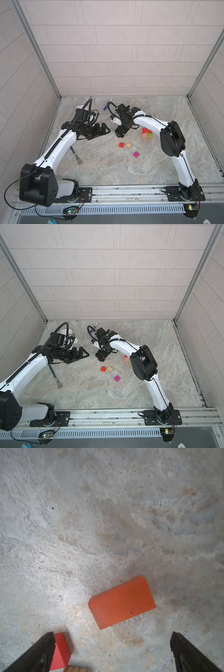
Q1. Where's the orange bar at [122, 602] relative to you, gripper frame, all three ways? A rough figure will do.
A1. The gripper-frame move from the fingertips to the orange bar at [122, 602] is 11 mm to the right, 7 mm up and 32 mm forward.

